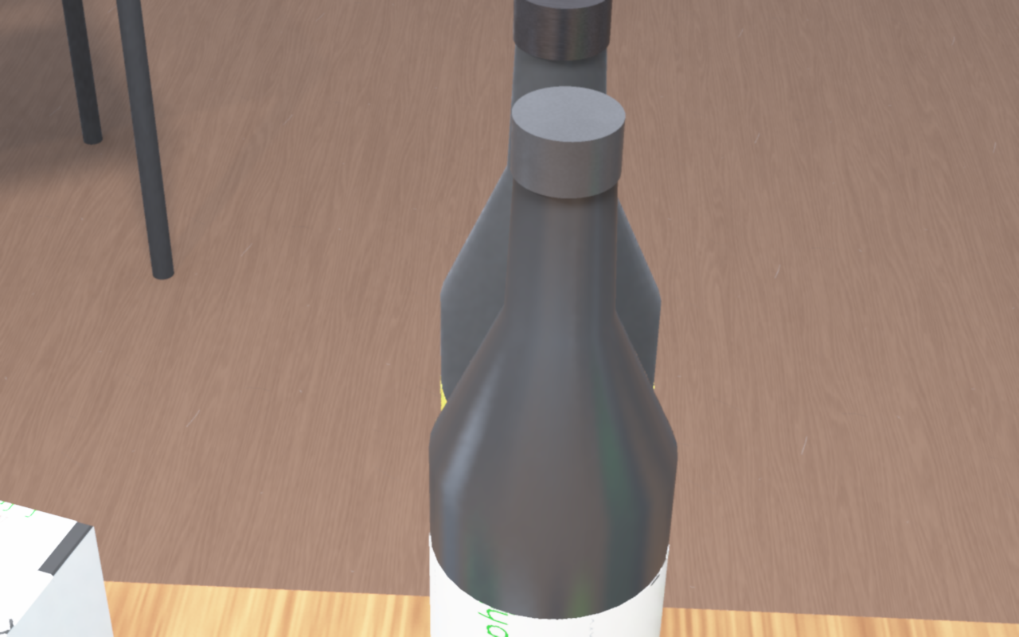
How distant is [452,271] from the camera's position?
556 millimetres

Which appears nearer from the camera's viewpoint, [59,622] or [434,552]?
[434,552]

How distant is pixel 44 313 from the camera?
2.063 m

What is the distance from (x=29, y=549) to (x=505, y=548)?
173 millimetres

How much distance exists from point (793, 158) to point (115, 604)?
6.061 ft

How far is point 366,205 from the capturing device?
2.282m

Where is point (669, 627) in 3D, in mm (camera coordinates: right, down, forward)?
(67, 130, 691)

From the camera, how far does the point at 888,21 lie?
2.788m

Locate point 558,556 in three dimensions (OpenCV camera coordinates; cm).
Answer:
(1.4, 6.9, 47.4)

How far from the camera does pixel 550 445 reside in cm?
46.3

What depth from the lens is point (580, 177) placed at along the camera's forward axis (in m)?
0.426

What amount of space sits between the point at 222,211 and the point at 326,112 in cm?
30.7

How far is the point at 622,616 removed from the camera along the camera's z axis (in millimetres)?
498

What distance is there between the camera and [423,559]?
1.722 metres

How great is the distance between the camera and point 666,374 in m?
1.985

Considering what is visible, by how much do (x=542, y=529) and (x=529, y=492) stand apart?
0.038 ft

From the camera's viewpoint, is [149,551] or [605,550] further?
[149,551]

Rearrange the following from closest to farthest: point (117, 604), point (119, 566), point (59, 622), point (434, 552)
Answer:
point (434, 552)
point (59, 622)
point (117, 604)
point (119, 566)

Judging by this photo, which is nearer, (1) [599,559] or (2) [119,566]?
(1) [599,559]

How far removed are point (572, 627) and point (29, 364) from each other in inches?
63.12

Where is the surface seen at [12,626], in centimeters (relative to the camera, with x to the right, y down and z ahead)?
(-15.7, 9.7, 51.7)

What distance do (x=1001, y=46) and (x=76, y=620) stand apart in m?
2.431

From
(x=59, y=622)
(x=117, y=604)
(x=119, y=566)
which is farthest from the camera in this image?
(x=119, y=566)
